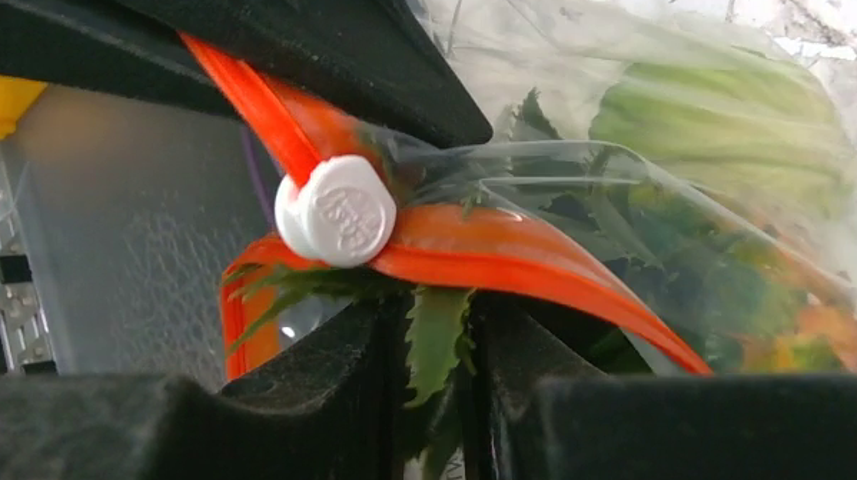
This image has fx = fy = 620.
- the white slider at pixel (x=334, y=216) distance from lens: 3.5 inches
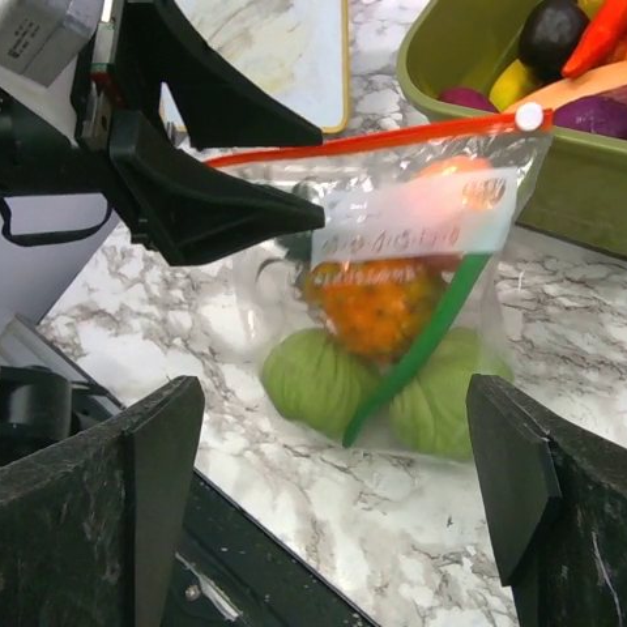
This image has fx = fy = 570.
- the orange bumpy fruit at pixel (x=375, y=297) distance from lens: 14.4 inches
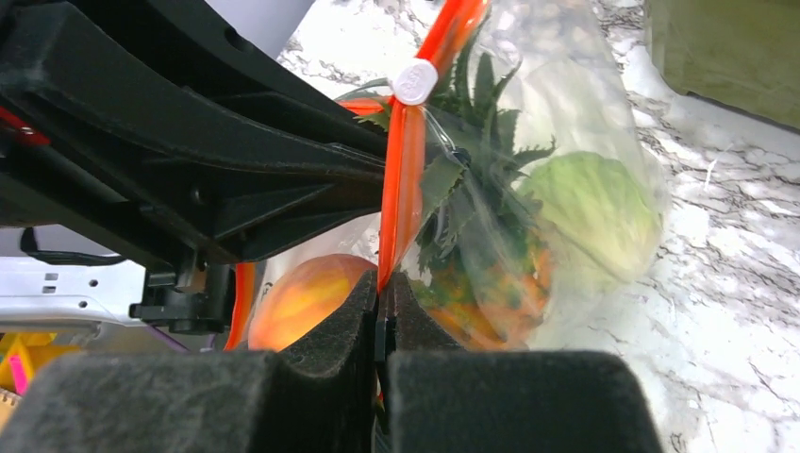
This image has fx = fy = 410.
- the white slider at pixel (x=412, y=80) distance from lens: 5.5 inches
